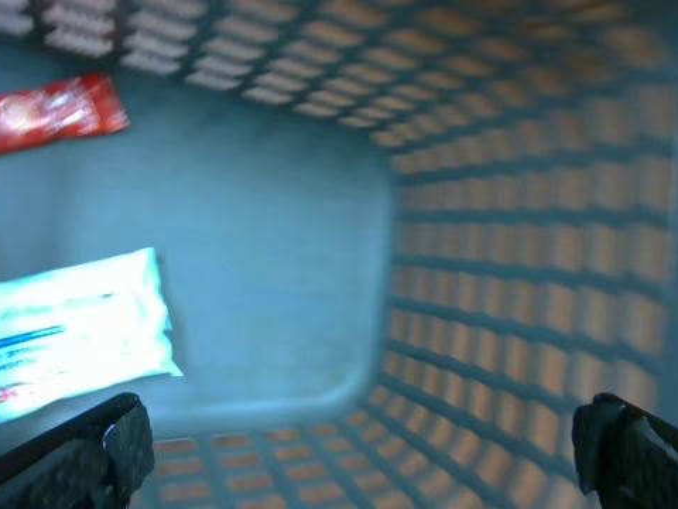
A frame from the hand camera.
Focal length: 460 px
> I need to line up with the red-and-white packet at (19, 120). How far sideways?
It comes to 7.6 in to the left.
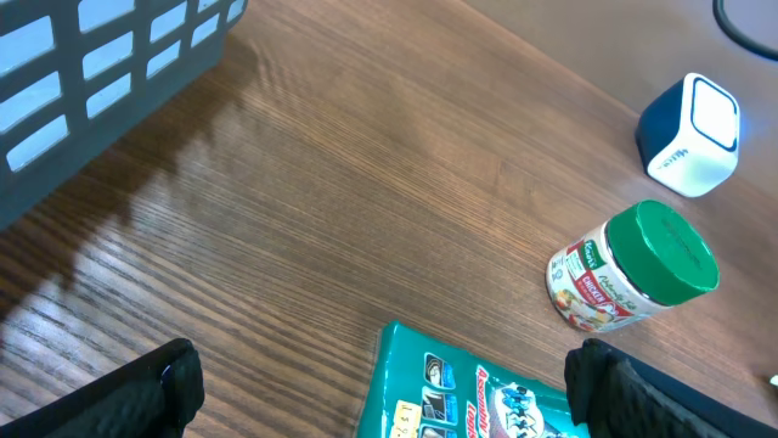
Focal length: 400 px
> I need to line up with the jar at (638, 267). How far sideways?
It comes to 5.8 in to the right.
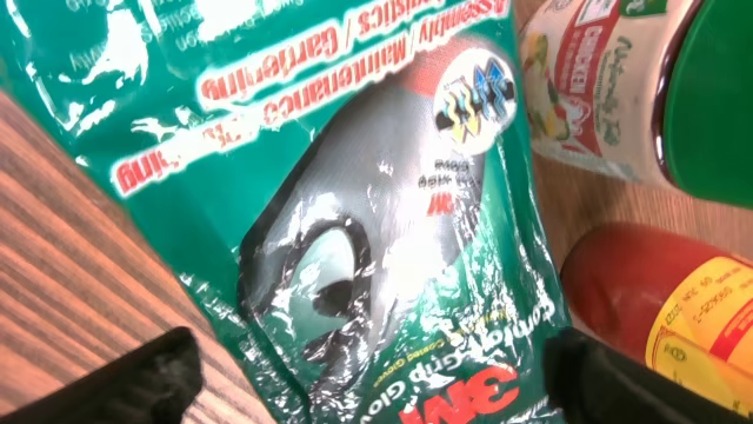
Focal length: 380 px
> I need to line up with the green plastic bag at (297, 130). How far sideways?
It comes to 0.9 in to the left.
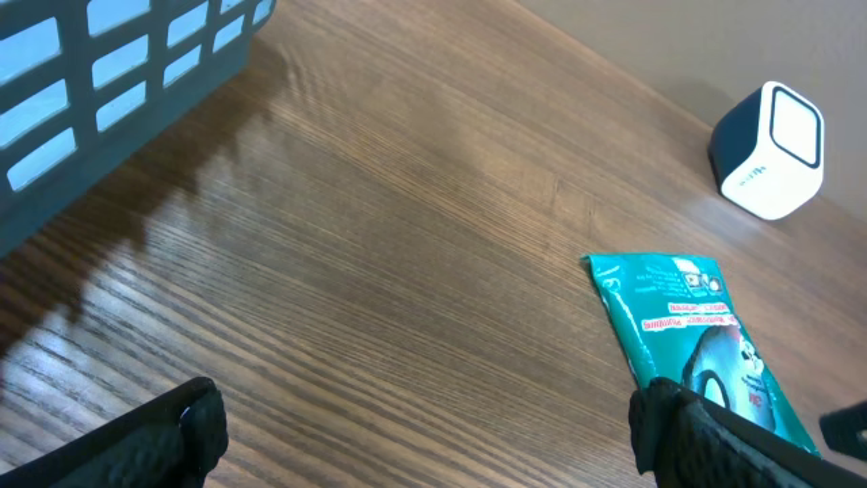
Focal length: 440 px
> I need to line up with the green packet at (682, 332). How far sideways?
It comes to 6.5 in to the right.
